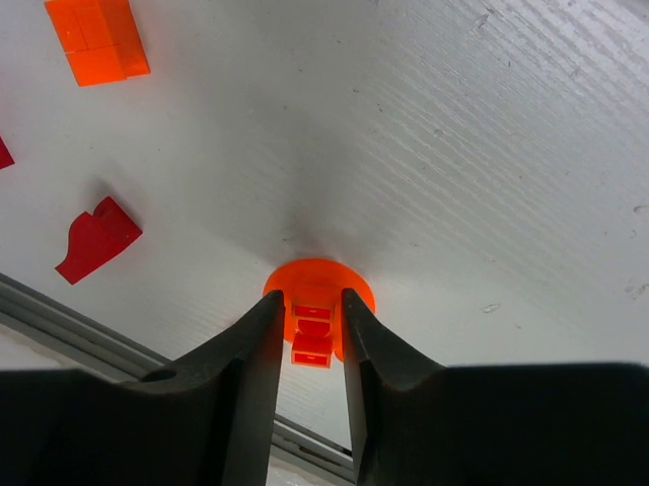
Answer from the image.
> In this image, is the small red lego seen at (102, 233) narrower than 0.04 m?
yes
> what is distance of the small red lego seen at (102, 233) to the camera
about 0.146 m
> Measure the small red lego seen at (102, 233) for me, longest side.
about 0.035 m
